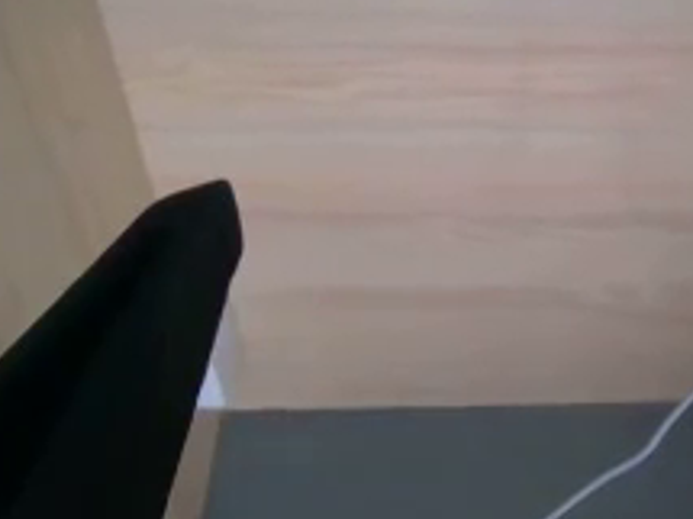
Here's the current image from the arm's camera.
Compute the depth of the surface at column 655, row 465 in camera coordinates. Answer in cm. Return JSON.
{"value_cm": 113.0}
The surface at column 581, row 372 — depth in cm? Return JSON.
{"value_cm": 116.0}
I want to know how far the surface at column 626, row 433 is from the camera. Answer in cm. Return JSON.
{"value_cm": 115.5}
closer to camera: the surface at column 275, row 491 or the surface at column 246, row 49? Return JSON.
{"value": "surface at column 246, row 49"}
Of the surface at column 626, row 391 and the surface at column 246, row 133, which one is farther from the camera? Return JSON.
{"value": "surface at column 626, row 391"}
Give me the direct distance from the surface at column 626, row 433 to the surface at column 275, row 491. Answer in cm. Return JSON.
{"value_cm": 38.6}
